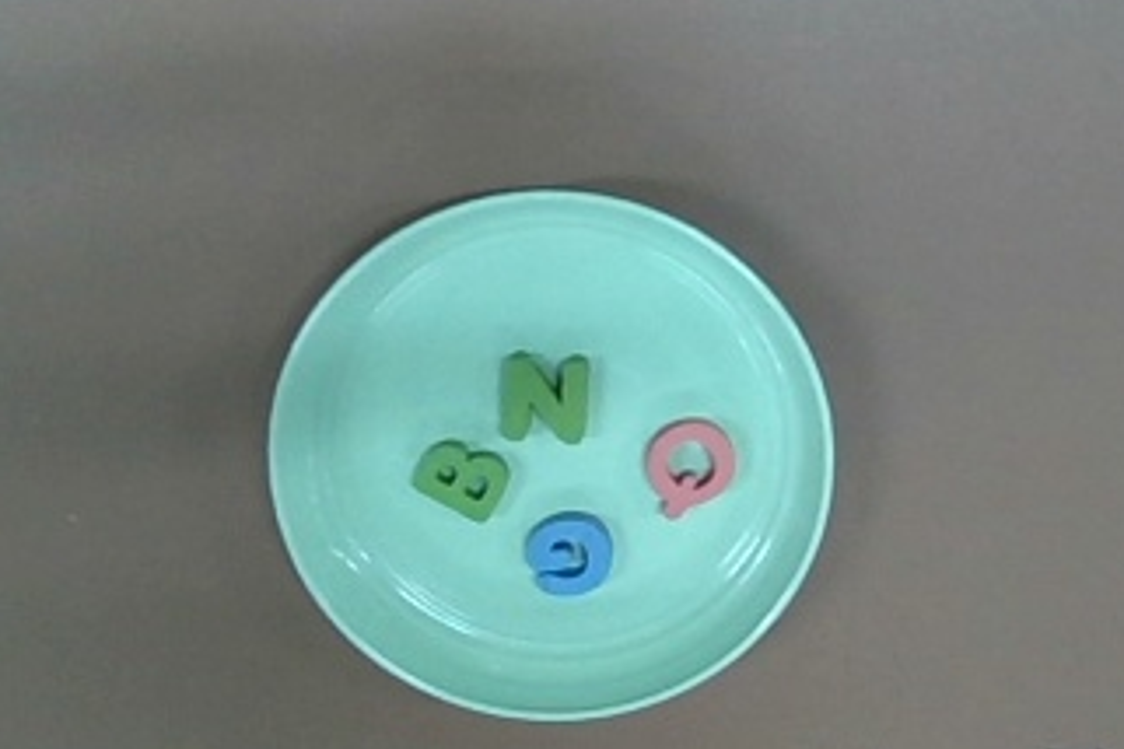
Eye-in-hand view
depth reading for the mint green plate located at column 558, row 274 (cm):
48.5
